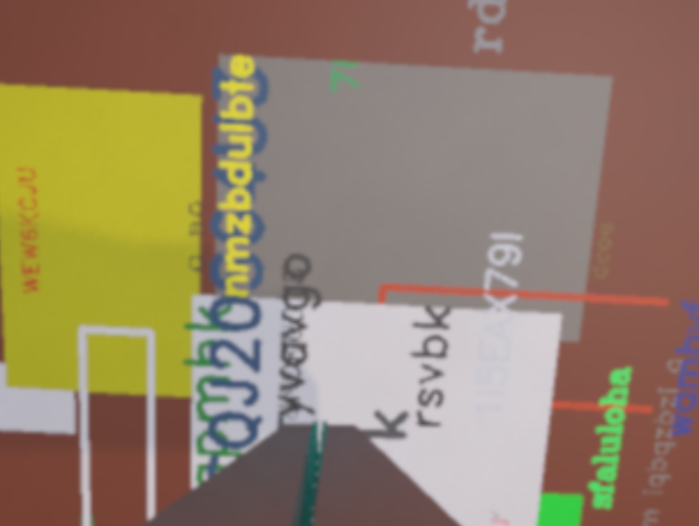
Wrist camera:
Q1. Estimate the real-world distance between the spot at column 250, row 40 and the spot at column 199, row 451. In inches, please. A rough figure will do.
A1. About 3 inches.

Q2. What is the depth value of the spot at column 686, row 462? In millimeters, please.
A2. I'd estimate 151 millimeters.

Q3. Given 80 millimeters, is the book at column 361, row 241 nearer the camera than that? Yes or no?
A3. no

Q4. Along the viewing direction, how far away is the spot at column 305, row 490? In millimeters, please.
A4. Close to 115 millimeters.

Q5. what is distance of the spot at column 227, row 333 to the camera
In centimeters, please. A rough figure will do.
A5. 15 centimeters or so.

